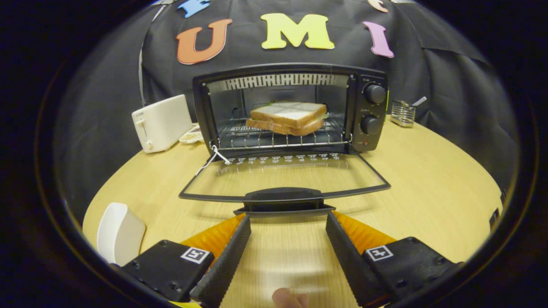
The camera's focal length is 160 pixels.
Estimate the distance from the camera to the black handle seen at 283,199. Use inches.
Estimated at 6 in.

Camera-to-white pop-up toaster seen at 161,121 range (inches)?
Somewhere near 14 in.

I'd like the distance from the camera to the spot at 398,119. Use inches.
Close to 17 in.

